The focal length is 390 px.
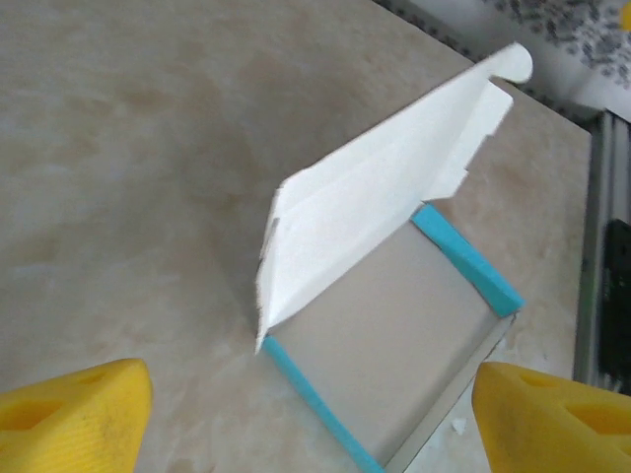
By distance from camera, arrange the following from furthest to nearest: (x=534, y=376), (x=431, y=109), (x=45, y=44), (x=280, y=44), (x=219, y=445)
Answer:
(x=280, y=44) → (x=45, y=44) → (x=219, y=445) → (x=431, y=109) → (x=534, y=376)

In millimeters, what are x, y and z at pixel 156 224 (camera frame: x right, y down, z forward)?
(-123, -13, 312)

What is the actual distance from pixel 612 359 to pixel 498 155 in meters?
0.248

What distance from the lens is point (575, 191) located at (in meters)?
0.480

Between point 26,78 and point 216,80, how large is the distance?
0.538 ft

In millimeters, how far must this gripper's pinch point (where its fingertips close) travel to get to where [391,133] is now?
141

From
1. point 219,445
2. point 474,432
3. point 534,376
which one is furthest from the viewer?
point 474,432

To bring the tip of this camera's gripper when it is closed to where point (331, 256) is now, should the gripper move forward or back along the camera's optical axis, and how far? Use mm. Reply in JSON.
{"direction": "forward", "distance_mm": 178}

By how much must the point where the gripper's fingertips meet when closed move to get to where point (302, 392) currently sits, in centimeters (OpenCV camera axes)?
(-0.6, 7.7, 18.7)

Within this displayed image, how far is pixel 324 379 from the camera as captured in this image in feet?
0.979

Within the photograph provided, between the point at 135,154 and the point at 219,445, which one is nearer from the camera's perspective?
the point at 219,445

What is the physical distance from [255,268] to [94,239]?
0.125 meters

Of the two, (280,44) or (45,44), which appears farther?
(280,44)

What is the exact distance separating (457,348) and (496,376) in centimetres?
28.1

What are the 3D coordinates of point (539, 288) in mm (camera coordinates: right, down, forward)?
(238, 50, 397)

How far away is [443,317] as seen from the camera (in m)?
0.351

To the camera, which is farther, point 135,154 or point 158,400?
point 135,154

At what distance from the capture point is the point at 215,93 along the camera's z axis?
1.263ft

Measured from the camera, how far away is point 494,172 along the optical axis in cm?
45.2

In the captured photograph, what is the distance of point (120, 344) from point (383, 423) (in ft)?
0.664

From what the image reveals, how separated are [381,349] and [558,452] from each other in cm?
26.4

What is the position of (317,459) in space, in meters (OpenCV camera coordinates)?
(0.006, 0.156, 0.274)

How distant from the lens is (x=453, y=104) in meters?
0.233

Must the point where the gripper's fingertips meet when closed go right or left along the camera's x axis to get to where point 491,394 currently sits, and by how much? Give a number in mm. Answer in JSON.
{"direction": "right", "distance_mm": 40}

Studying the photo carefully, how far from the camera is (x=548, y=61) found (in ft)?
1.834

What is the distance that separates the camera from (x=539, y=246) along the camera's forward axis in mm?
422

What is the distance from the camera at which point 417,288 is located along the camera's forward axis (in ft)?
1.169
